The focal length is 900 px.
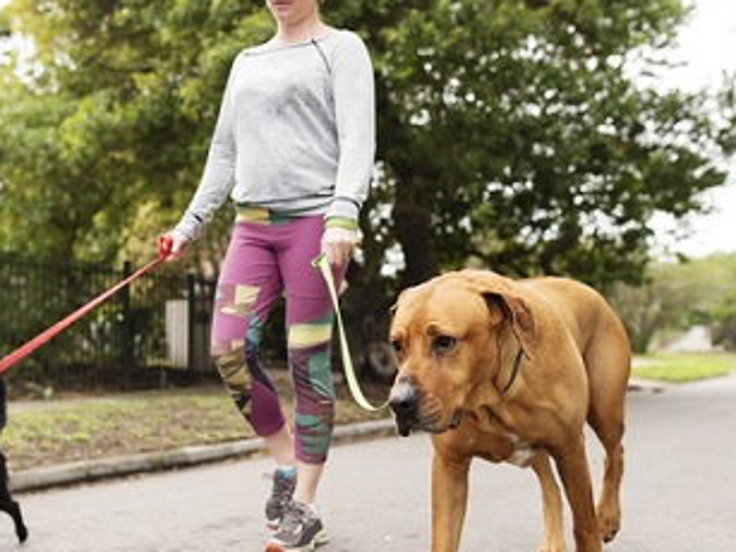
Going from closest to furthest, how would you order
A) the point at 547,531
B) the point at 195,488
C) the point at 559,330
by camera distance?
the point at 559,330 → the point at 547,531 → the point at 195,488

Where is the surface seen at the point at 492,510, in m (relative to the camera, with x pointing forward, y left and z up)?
(4.63, -0.63, -1.20)

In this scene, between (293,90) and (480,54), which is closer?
(293,90)

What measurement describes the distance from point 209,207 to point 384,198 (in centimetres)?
1051

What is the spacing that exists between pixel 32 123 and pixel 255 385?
34.7ft

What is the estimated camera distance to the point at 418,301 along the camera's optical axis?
269 cm

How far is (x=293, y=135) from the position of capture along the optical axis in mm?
3805

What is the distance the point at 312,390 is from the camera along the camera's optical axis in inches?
149

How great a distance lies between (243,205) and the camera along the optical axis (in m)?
3.93

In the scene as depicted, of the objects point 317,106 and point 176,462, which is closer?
point 317,106

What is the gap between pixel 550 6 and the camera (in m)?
13.7

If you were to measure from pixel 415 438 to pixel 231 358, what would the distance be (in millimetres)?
5235

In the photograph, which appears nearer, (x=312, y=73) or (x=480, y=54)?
(x=312, y=73)

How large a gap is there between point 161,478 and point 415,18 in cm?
676

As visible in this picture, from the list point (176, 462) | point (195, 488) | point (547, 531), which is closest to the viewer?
point (547, 531)

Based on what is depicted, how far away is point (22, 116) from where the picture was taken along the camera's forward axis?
13.0 meters

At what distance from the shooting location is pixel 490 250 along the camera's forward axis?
1843cm

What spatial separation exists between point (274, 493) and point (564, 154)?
1061cm

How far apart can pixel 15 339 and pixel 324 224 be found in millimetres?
9403

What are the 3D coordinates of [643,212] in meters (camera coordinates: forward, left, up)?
(15.23, -4.36, 0.99)

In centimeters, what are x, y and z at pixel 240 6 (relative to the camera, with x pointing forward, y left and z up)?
(1113, 157, 329)

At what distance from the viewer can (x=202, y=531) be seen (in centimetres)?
411

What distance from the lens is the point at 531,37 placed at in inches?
513
